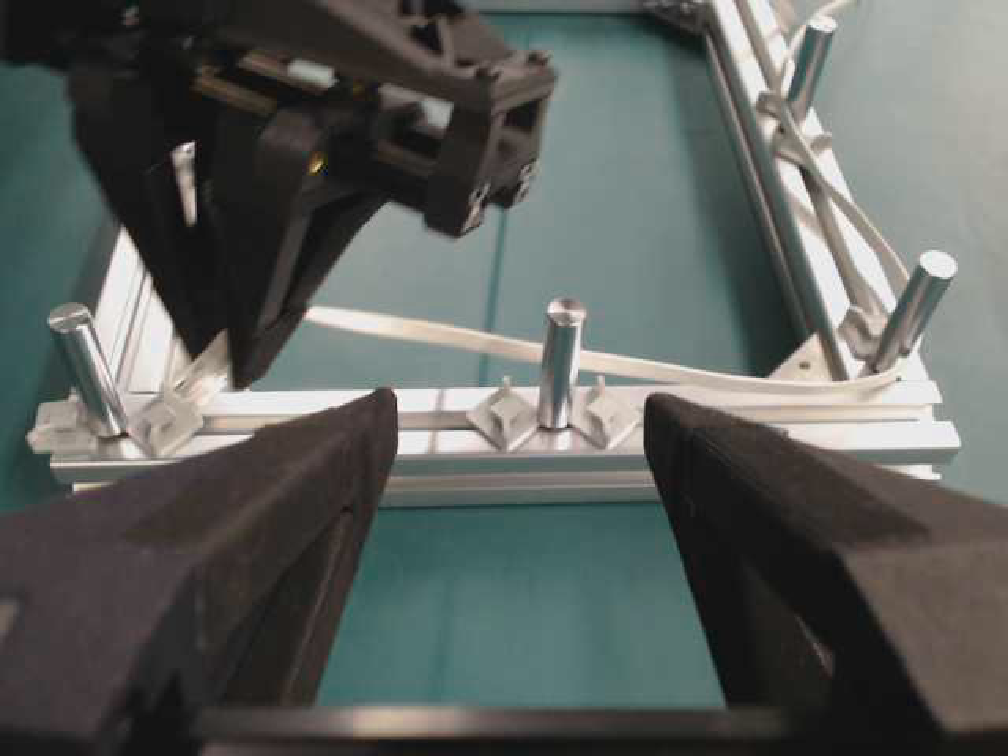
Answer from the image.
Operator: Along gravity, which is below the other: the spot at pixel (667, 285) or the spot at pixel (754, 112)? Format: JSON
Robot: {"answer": "spot at pixel (667, 285)"}
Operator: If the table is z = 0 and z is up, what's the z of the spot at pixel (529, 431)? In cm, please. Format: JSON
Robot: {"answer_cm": 3.1}
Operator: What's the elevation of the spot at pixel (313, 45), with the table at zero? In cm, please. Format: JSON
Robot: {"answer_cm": 18.2}
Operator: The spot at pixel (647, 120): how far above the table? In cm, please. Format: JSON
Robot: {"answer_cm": 0.0}
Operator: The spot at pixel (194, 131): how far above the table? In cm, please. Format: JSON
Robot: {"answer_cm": 14.9}
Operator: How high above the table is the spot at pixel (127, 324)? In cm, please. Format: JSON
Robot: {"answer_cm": 2.8}
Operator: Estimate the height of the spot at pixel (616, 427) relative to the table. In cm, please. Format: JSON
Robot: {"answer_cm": 3.2}
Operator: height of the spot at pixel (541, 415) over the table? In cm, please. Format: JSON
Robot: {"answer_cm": 3.4}
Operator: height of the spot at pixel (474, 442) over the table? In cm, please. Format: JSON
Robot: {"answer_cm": 2.8}
